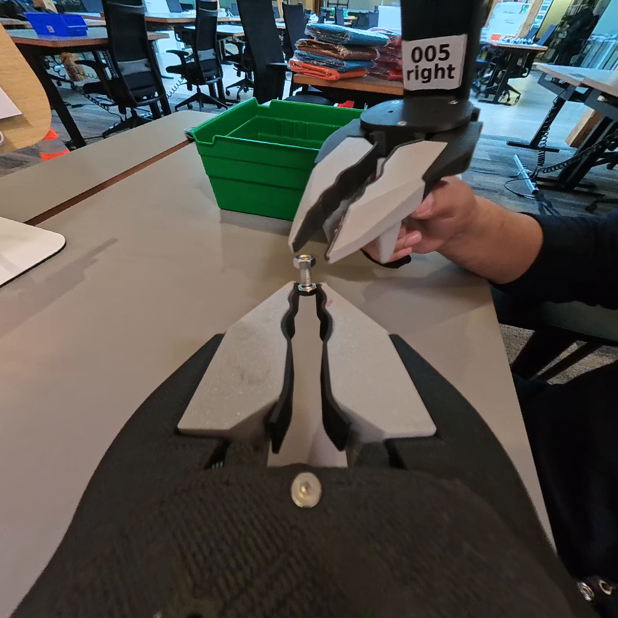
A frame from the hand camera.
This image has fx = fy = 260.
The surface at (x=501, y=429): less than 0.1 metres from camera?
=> no
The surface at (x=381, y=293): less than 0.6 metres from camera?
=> yes
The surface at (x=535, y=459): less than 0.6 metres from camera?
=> yes
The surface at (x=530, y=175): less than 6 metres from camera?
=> yes
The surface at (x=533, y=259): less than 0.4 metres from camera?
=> yes
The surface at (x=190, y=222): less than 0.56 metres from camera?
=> yes
